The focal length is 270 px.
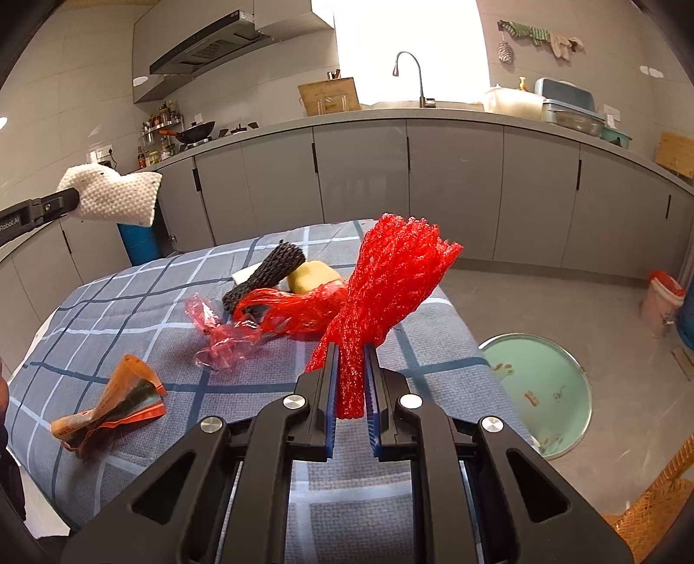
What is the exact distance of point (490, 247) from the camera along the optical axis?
3.775 ft

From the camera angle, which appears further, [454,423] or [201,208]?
[201,208]

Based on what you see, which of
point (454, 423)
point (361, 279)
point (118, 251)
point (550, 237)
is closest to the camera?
point (454, 423)

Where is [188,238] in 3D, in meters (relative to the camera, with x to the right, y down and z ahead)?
(-1.155, -0.335, 1.680)

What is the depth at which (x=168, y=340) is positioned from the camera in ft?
0.948

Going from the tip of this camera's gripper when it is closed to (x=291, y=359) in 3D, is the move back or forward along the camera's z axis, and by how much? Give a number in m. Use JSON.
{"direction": "forward", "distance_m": 0.131}

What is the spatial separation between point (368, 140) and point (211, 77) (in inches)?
65.13

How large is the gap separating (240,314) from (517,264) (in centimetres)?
131.1

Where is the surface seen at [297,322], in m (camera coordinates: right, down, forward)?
(-0.051, 0.038, 0.271)

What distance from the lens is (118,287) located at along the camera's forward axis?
0.440 metres

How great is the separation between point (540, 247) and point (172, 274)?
143.1 centimetres

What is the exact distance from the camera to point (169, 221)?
5.403 feet

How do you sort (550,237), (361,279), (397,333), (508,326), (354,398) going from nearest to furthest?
(354,398) < (361,279) < (397,333) < (508,326) < (550,237)

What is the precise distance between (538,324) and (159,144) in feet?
9.828

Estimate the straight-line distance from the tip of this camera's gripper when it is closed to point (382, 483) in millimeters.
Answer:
102

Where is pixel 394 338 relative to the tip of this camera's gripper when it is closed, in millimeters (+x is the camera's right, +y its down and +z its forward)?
(48, 19, 143)

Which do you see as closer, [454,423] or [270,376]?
[454,423]

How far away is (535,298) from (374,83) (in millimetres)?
1511

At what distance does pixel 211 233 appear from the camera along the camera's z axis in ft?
5.218

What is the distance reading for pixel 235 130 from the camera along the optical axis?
4.453 feet

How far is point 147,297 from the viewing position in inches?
15.50

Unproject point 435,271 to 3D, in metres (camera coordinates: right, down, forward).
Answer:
(0.040, -0.006, 0.118)

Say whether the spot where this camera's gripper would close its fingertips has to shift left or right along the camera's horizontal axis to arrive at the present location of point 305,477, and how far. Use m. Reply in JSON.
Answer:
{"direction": "left", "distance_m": 0.031}

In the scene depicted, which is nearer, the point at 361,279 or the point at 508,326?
the point at 361,279

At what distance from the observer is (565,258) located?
1.026m

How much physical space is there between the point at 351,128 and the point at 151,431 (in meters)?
1.211

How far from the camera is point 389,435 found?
6.5 centimetres
